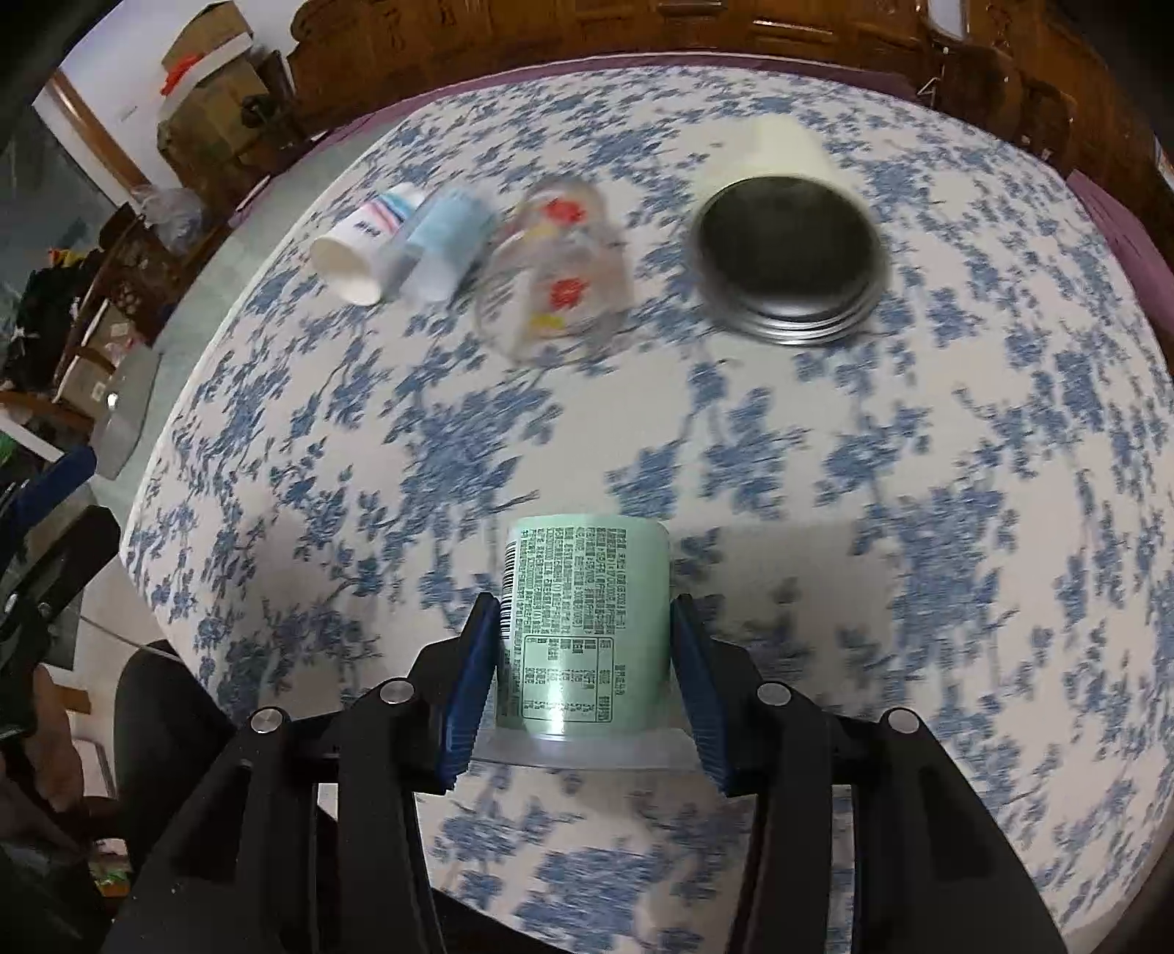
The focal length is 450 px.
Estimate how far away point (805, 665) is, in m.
0.146
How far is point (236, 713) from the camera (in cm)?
19.3
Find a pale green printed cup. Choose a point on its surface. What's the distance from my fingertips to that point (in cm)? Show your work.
Where the fingertips would meet: pixel (588, 619), depth ~ 12.9 cm
Pale green printed cup: pixel (585, 581), depth ~ 10.7 cm
Ahead = object depth - fingertip depth = 10.7 - 12.9 = -2.2 cm
Right of the fingertips ~ -0.1 cm
Down from the fingertips ~ -1.6 cm
Straight-line distance = sqrt(ahead**2 + right**2 + down**2) = sqrt((-2.2)**2 + (-0.1)**2 + (-1.6)**2) = 2.7 cm
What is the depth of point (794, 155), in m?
0.133
